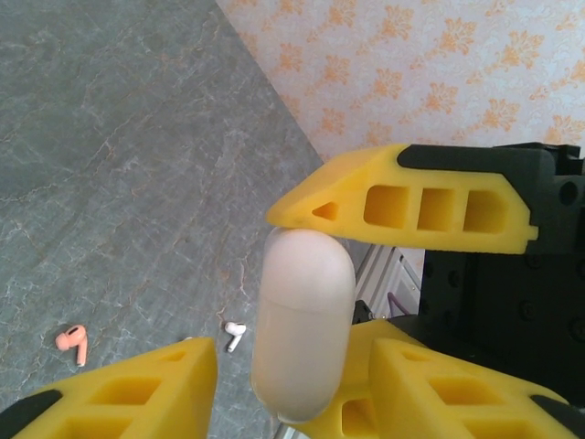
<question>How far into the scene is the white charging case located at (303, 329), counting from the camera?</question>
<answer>0.073 meters</answer>
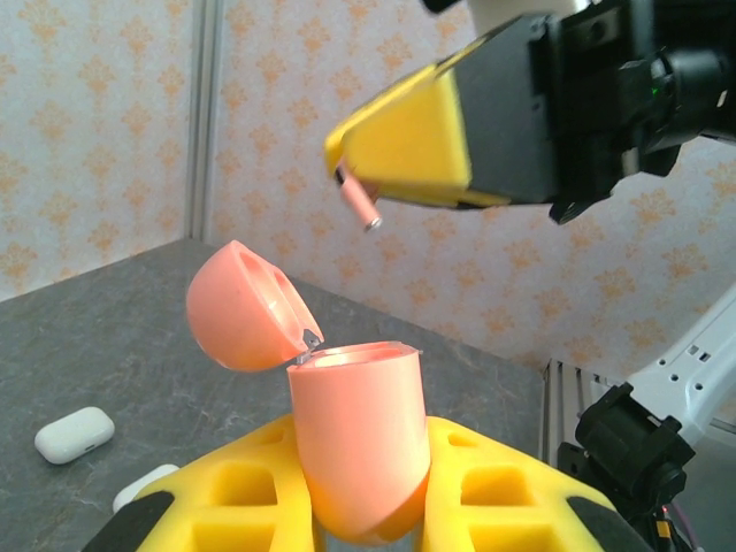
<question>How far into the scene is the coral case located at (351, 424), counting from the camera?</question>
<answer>0.063 meters</answer>
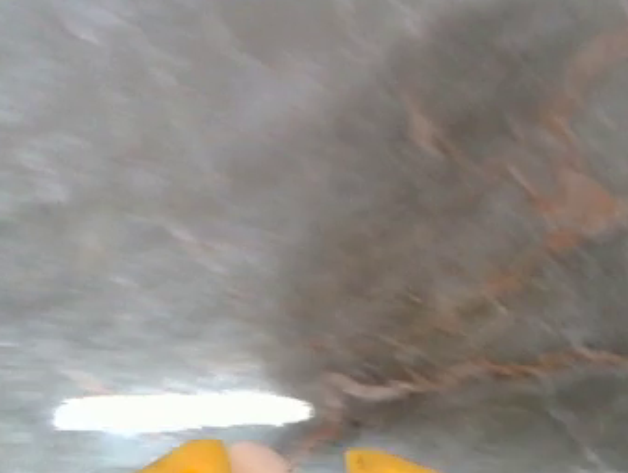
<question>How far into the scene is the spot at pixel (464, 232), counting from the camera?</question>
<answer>0.106 meters</answer>
